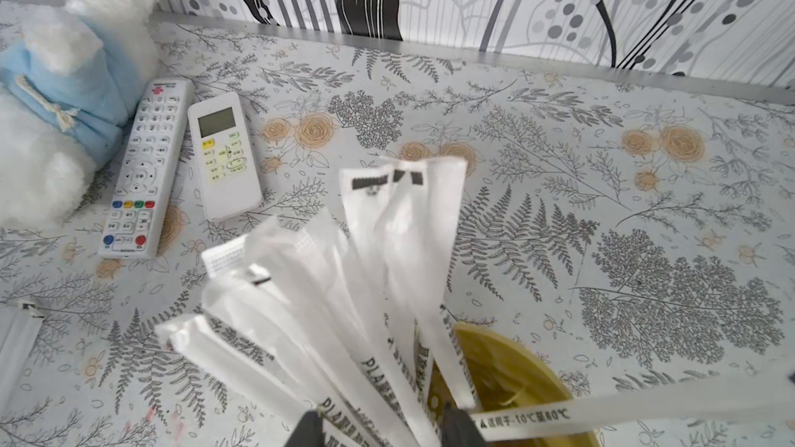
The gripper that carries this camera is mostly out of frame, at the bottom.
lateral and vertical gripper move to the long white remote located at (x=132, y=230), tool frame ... 0.230 metres to the left and 0.067 metres down.
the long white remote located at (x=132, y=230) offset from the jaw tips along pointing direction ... 0.228 metres.
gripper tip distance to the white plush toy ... 0.371 metres.
